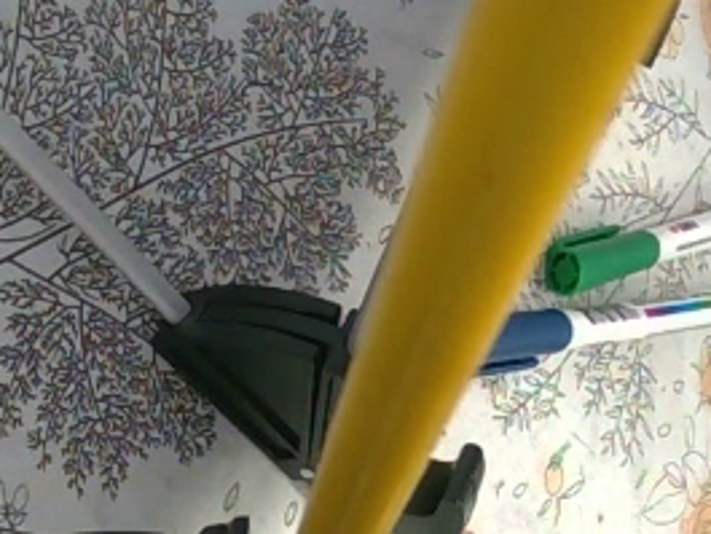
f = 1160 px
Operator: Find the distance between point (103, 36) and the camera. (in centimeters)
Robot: It's about 20.7 centimeters away.
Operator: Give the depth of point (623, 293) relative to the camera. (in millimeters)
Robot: Estimated at 320 millimeters.
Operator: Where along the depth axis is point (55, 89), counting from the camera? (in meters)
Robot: Somewhere near 0.198 meters.
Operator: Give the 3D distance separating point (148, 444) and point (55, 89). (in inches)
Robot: Close to 2.5 inches.
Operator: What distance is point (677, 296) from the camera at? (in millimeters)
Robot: Close to 343 millimeters.
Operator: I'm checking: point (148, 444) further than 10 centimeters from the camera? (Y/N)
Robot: Y
